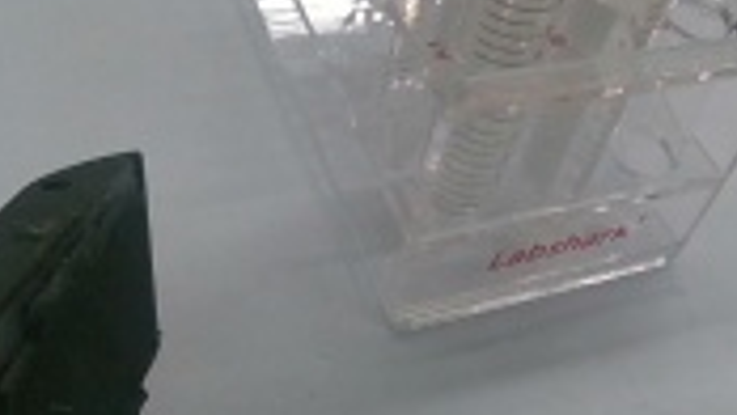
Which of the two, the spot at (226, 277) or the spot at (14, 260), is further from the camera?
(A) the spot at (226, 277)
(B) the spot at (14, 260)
A
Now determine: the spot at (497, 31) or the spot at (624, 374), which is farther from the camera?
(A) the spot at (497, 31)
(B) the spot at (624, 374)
B
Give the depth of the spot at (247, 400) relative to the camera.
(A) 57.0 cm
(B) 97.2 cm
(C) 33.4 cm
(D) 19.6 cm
D
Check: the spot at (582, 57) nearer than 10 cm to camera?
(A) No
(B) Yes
A
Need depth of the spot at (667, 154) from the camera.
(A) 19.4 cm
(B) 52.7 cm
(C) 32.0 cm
A
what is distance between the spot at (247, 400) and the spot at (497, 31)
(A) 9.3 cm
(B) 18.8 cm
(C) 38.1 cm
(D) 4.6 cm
A
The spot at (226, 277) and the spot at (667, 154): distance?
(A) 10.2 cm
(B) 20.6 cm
A
